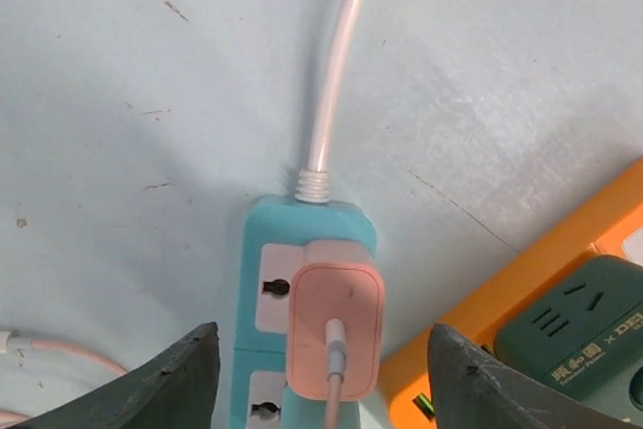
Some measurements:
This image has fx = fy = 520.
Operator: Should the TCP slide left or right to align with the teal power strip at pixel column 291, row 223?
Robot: Left
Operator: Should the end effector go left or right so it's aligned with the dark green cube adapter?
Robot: Right
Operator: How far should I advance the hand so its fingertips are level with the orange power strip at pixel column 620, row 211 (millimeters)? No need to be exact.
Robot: Approximately 62 millimetres
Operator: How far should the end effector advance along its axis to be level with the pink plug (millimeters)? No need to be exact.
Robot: Approximately 10 millimetres
